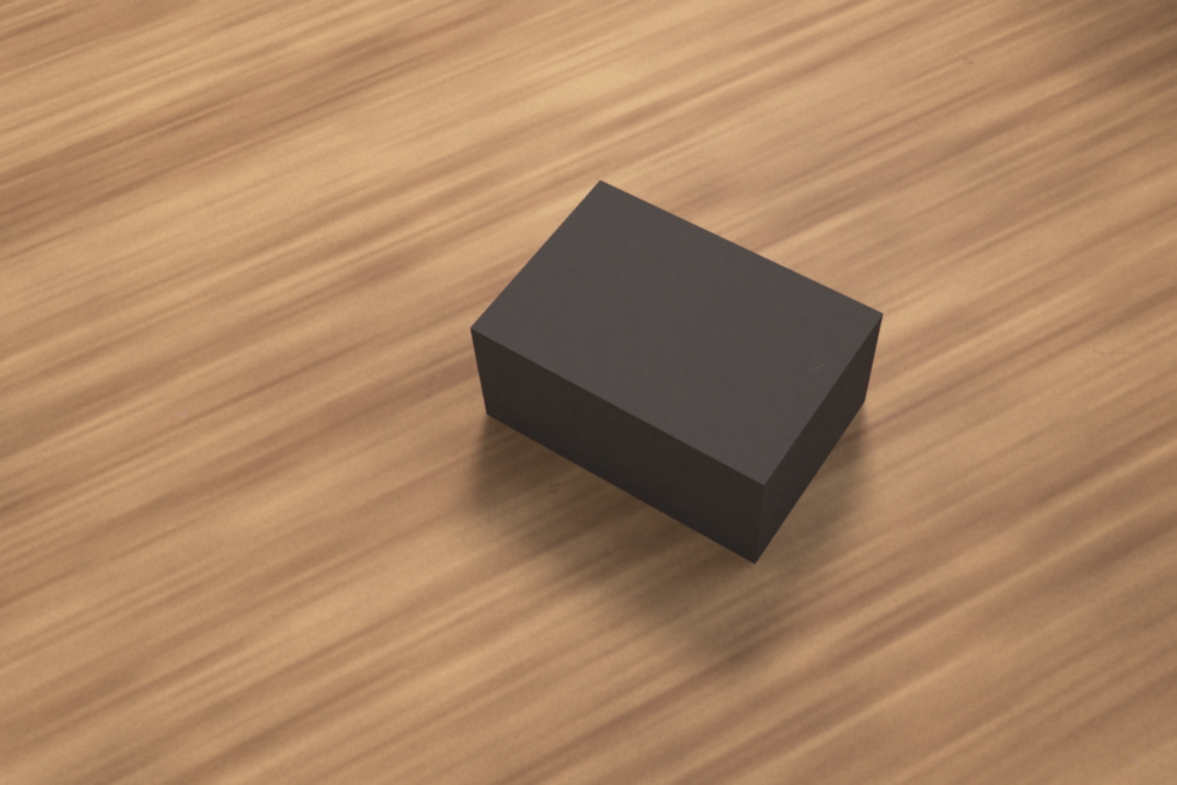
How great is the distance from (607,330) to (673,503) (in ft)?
0.117

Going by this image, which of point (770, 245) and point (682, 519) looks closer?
point (682, 519)

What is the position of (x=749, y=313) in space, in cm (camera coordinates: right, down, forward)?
(3.0, -1.5, 26.7)

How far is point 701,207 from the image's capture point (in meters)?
0.322

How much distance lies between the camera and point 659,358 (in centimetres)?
26.3

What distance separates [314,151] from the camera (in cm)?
33.8

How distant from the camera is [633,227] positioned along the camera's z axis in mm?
281

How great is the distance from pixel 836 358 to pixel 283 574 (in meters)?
0.113

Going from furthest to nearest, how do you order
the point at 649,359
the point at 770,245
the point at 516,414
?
the point at 770,245 → the point at 516,414 → the point at 649,359

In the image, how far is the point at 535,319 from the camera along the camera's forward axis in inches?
10.59

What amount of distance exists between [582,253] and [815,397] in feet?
0.180

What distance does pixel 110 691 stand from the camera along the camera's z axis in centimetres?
26.2

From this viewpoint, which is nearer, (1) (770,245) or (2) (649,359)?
(2) (649,359)

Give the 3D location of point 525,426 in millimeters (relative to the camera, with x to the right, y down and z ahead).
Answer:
(-13, 7, 287)

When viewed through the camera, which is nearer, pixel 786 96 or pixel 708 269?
pixel 708 269

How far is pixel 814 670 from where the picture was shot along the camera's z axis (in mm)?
259

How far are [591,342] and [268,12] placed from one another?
158mm

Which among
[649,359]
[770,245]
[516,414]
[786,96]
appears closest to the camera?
[649,359]

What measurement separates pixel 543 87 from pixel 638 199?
0.074 metres

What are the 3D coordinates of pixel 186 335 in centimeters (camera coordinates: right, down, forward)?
(-8.7, -1.2, 30.8)

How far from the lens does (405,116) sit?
0.343 metres

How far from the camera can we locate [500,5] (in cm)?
36.4
